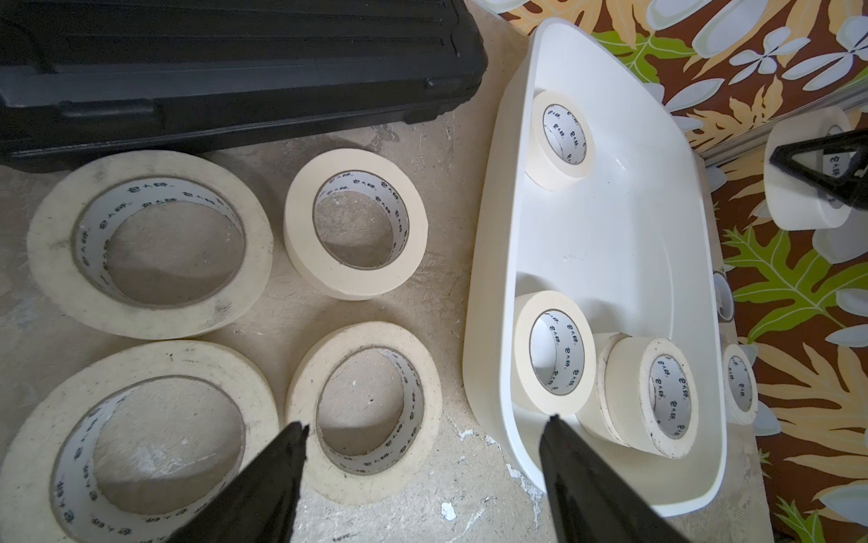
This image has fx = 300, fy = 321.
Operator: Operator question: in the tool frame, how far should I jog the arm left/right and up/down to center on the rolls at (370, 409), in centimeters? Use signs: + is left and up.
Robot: 5.1, -12.7
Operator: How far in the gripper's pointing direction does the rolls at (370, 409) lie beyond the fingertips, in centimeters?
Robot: 11.5
